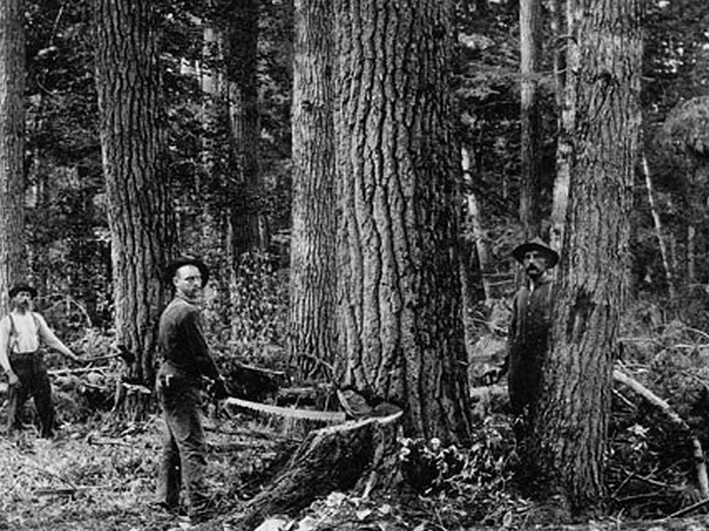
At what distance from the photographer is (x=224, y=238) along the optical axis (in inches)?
840

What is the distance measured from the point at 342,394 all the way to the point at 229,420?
145 inches

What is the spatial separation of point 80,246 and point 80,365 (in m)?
7.64

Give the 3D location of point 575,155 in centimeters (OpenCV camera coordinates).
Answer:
(164, -82, 692)

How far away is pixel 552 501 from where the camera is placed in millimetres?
6687

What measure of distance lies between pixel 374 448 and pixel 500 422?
6.20 feet

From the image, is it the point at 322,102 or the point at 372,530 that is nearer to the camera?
the point at 372,530

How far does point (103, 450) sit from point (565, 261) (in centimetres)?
540

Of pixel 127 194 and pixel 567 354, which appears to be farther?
pixel 127 194

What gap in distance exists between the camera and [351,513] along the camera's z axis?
634 cm

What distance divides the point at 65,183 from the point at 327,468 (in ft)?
54.7

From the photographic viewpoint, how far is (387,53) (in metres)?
6.86

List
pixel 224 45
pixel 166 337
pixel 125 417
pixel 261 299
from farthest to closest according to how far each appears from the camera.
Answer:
1. pixel 224 45
2. pixel 261 299
3. pixel 125 417
4. pixel 166 337

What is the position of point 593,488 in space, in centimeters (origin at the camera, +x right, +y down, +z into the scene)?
(176, 165, 685)

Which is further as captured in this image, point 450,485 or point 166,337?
point 166,337

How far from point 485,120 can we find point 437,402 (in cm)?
1768

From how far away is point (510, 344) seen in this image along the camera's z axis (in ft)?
28.0

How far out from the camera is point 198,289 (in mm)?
8161

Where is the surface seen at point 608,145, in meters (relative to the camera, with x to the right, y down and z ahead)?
(1.84, -0.87, 6.72)

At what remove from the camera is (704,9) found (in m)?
23.1

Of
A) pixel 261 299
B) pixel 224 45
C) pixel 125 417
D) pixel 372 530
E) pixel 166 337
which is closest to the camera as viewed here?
pixel 372 530

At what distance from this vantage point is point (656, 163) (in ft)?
78.0

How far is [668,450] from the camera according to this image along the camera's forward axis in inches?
331
